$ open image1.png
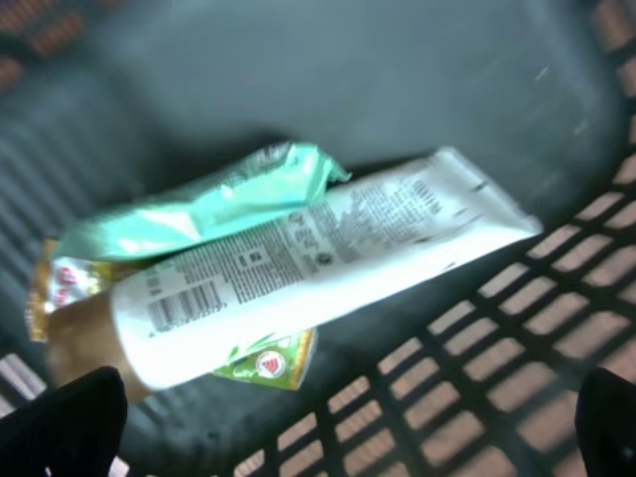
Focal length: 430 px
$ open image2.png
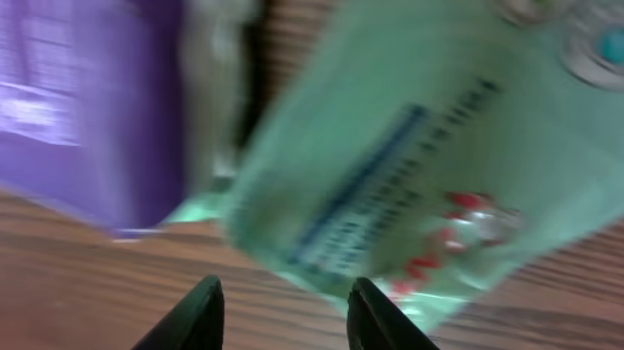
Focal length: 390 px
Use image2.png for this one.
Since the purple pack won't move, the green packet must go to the left in the image to meet it.
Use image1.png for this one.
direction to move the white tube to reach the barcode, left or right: left
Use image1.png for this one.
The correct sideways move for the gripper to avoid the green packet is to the right.
